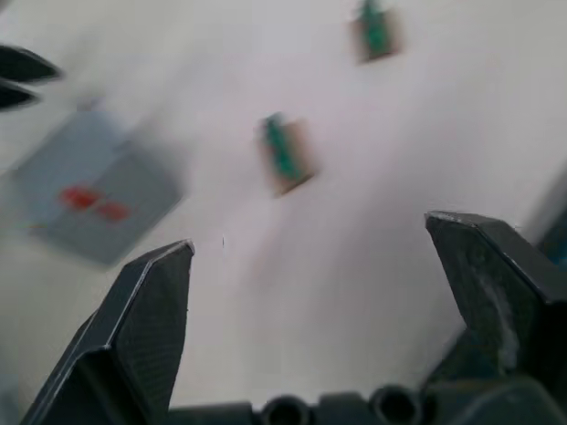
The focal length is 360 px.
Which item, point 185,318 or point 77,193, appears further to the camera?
point 77,193

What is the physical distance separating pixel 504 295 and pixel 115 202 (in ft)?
0.62

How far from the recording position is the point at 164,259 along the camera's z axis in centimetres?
8.1

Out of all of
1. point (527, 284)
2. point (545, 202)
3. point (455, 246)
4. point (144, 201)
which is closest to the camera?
point (527, 284)

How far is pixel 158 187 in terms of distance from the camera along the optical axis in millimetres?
213

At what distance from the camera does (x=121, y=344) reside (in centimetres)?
6.0

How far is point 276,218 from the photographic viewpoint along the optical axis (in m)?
0.20

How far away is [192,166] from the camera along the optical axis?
0.23 m

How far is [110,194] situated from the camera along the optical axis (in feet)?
0.63

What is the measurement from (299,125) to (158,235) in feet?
0.36

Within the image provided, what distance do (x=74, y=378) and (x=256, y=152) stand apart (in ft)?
0.58

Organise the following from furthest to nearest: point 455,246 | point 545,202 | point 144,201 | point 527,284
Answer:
point 144,201, point 545,202, point 455,246, point 527,284

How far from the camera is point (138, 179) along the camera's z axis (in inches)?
7.92

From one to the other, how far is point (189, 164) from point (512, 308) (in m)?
0.20

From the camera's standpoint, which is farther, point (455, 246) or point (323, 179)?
point (323, 179)

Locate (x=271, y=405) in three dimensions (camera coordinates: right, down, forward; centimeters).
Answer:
(-0.2, 3.3, 6.0)

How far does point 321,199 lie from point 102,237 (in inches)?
4.96

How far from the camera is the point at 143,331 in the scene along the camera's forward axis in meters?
0.07

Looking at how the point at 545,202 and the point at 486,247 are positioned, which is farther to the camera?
the point at 545,202

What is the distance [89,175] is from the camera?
186mm

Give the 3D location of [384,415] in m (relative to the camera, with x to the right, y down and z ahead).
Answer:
(0.016, 0.033, 0.058)

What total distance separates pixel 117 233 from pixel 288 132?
0.12m

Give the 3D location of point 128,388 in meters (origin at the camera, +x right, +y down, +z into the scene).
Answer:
(-0.027, 0.031, 0.062)
